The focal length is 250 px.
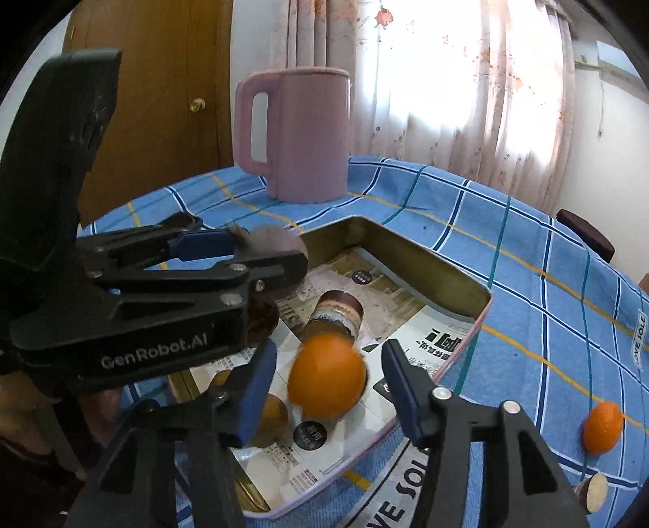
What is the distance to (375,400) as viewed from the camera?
0.139 meters

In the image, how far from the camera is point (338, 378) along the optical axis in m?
0.098

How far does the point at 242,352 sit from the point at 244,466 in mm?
81

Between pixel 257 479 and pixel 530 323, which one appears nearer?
pixel 257 479

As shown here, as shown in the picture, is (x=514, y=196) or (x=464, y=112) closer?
(x=464, y=112)

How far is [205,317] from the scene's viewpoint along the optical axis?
0.064 meters

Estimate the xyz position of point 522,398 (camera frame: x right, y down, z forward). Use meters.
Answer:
(0.147, 0.089, 0.128)

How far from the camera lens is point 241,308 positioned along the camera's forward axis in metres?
0.072

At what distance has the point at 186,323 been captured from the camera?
0.198 ft

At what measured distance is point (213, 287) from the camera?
0.085 metres

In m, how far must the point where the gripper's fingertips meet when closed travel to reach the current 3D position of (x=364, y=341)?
0.054

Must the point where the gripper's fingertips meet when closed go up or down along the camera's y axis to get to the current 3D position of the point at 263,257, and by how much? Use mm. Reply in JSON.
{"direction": "up", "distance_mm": 47}

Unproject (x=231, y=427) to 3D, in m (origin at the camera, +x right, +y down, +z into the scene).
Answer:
(-0.028, 0.043, 0.059)

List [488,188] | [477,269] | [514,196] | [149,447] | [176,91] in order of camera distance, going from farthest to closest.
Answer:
[514,196]
[176,91]
[488,188]
[477,269]
[149,447]

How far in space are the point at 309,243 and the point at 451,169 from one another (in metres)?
1.303

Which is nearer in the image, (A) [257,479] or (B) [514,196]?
(A) [257,479]

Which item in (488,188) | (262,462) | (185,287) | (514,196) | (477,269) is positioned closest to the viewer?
(185,287)

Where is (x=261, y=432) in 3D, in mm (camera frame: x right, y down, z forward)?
(-35, 82, 112)

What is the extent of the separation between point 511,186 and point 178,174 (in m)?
1.944

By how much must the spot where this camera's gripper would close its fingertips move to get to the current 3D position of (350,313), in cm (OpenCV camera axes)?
(1.3, -1.5, 2.5)

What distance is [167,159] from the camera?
747 mm

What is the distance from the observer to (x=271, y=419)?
0.375ft

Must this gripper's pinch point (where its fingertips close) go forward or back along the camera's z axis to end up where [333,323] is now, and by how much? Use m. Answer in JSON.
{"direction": "forward", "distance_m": 0.019}

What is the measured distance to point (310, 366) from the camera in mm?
100

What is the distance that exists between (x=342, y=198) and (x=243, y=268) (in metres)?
0.328

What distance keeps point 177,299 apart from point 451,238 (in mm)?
322

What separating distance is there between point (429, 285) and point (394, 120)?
101.6 cm
